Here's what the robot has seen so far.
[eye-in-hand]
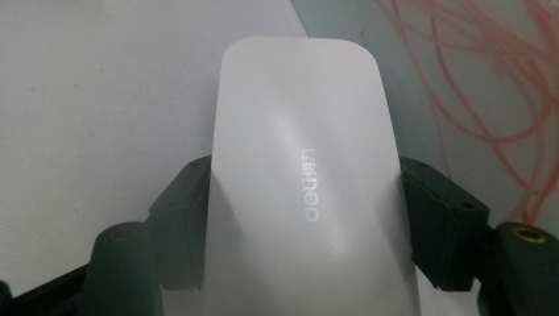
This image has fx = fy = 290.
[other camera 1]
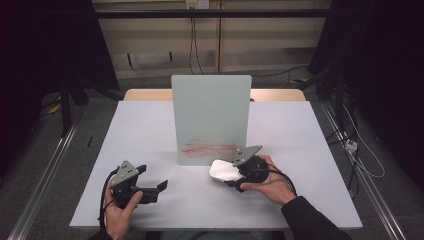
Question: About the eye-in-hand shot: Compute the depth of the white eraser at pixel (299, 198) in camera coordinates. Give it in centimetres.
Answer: 7.7 cm.

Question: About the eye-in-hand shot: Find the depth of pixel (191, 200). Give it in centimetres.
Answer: 7.0 cm.

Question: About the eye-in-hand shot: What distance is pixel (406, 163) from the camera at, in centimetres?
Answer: 9.0 cm.

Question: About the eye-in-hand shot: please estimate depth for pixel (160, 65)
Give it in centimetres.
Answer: 15.1 cm.

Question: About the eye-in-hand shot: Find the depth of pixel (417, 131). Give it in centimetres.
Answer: 11.8 cm.

